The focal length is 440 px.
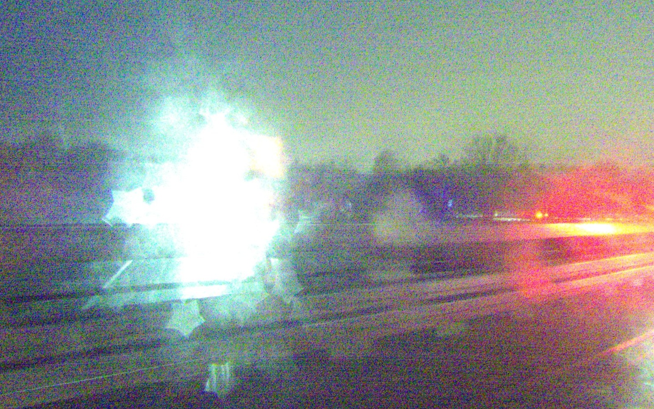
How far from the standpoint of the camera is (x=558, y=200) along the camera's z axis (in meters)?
36.8

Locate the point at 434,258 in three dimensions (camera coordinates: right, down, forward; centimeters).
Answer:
(98, 47, 403)

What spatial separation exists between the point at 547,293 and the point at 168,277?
4048 mm

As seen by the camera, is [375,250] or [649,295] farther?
[649,295]

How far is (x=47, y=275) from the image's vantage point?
227cm

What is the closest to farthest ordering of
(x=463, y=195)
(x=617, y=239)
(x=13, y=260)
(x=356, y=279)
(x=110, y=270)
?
(x=13, y=260)
(x=110, y=270)
(x=356, y=279)
(x=617, y=239)
(x=463, y=195)

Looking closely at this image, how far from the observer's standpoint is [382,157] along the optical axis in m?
3.54

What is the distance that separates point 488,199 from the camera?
44631mm

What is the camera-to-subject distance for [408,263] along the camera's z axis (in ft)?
12.5

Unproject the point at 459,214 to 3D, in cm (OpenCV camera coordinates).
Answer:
(1278, 90, 4271)

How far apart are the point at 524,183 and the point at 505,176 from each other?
202cm

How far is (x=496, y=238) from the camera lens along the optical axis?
4.64 metres

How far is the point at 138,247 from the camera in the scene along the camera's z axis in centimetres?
291

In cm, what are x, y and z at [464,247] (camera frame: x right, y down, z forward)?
(134, 40, 431)

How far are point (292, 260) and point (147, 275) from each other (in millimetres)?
1021

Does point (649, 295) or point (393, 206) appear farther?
point (649, 295)

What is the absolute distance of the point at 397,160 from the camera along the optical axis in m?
3.47

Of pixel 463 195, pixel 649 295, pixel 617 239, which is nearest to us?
pixel 617 239

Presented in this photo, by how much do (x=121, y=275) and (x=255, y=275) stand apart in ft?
2.81

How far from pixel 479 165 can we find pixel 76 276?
43877 mm

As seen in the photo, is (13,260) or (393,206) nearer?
(13,260)

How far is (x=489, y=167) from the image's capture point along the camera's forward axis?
144 ft

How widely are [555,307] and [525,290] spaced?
206 centimetres
